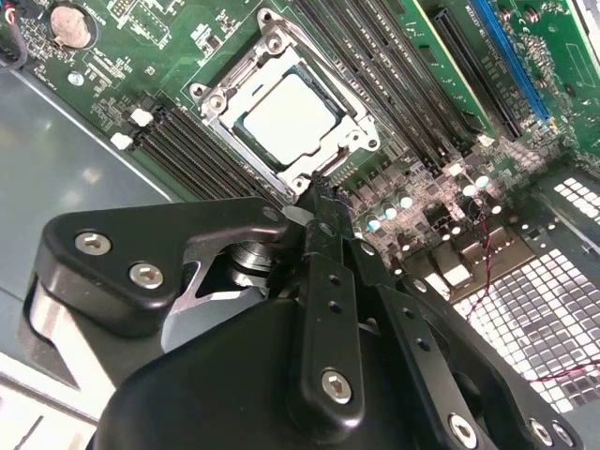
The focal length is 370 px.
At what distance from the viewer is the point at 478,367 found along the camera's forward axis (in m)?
0.092

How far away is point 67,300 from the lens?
0.068 meters

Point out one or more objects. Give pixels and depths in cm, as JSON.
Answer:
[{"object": "cpu", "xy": [286, 117], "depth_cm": 21.5}, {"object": "cover", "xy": [221, 112], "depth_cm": 21.6}]

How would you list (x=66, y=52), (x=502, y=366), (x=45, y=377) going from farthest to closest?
(x=66, y=52) > (x=45, y=377) > (x=502, y=366)

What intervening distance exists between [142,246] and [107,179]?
157 millimetres

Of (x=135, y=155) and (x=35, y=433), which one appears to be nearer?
(x=135, y=155)

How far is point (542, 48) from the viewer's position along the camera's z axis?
16.6 centimetres

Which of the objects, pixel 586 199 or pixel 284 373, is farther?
pixel 586 199

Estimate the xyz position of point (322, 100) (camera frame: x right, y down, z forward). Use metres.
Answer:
(0.014, -0.070, 0.213)

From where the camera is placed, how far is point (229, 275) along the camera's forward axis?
11.2 centimetres

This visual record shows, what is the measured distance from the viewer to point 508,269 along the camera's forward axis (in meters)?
0.241

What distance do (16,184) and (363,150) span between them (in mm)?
183

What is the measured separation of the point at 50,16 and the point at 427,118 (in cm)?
21.5

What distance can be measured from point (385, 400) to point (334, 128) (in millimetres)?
172

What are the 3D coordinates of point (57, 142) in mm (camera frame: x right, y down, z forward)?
(-130, -44, 199)

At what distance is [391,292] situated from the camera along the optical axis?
9.8 cm

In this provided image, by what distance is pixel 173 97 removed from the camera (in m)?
0.217

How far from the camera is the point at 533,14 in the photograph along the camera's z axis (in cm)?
15.0
